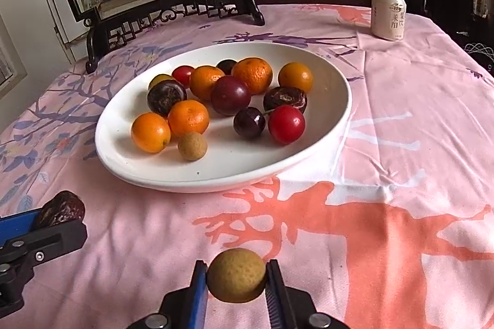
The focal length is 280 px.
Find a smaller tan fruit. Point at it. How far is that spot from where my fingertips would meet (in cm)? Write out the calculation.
Where the fingertips would meet: pixel (241, 275), depth ≈ 12.9 cm
Smaller tan fruit: pixel (236, 273), depth ≈ 10.8 cm
Forward = object depth - fingertip depth = 10.8 - 12.9 = -2.1 cm
Right of the fingertips ≈ -0.2 cm
Down from the fingertips ≈ -0.7 cm
Straight-line distance = sqrt(forward^2 + right^2 + down^2) = sqrt((-2.1)^2 + (-0.2)^2 + (-0.7)^2) = 2.2 cm
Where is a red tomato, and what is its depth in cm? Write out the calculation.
Location: (286, 123)
Opposite edges: (277, 107), (294, 141)
Span in pixels = sqrt((294 - 277)^2 + (141 - 107)^2) = 38 px
Physical span ≈ 3.1 cm
Distance from the camera = focal length * physical span / span in pixels = 280 * 3.1 / 38 = 22.8 cm
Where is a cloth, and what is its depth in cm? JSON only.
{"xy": [428, 223], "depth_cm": 15.9}
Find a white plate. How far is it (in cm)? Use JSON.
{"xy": [233, 162], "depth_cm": 22.8}
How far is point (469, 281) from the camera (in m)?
0.130
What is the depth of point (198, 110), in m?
0.240
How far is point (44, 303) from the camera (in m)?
0.172
